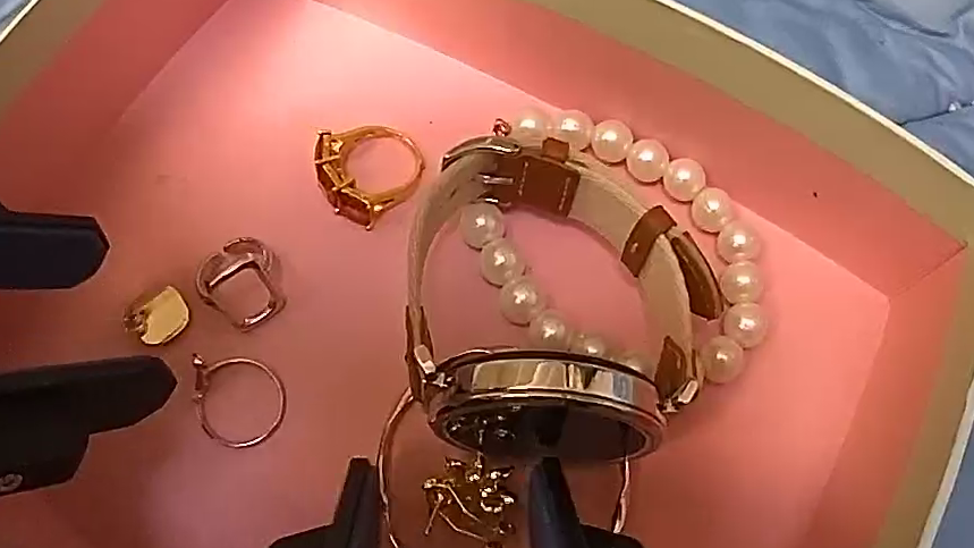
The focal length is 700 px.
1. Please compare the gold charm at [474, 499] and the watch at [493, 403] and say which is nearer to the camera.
watch
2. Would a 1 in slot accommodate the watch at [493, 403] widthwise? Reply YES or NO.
NO
